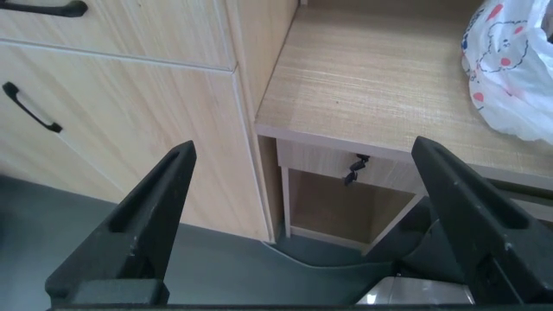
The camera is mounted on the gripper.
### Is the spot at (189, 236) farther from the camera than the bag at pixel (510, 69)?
Yes

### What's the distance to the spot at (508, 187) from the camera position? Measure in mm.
460 mm

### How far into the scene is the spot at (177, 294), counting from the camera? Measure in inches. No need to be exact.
39 in

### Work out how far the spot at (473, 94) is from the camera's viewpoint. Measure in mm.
415 mm

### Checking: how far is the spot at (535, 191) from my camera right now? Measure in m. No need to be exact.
0.46 m

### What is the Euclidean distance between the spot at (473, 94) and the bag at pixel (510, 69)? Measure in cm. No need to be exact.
6 cm

